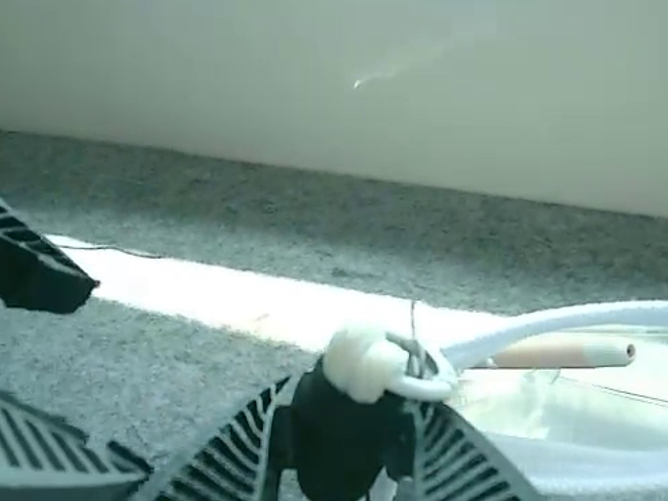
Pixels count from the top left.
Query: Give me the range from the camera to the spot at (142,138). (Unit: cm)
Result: approx. 59.5 centimeters
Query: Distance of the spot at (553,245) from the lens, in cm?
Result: approx. 43.8 centimeters
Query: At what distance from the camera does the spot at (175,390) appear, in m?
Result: approx. 0.344 meters
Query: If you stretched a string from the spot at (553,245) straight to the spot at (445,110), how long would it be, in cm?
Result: approx. 13.5 centimeters
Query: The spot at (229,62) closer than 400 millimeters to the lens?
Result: no
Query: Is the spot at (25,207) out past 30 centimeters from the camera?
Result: yes
